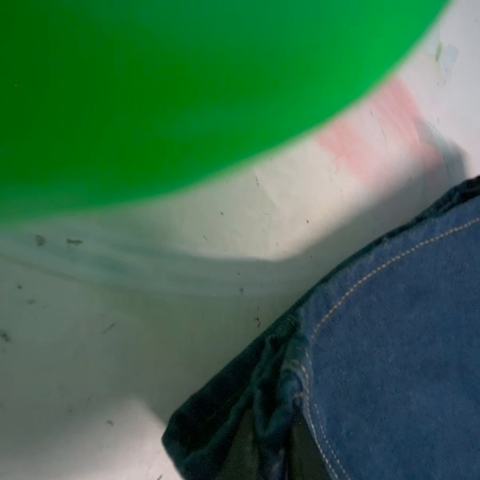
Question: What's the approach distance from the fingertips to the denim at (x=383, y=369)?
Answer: About 3.6 cm

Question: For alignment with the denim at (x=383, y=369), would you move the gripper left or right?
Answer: Right

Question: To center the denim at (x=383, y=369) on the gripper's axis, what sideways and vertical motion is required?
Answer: Right by 5.6 cm, down by 2.7 cm

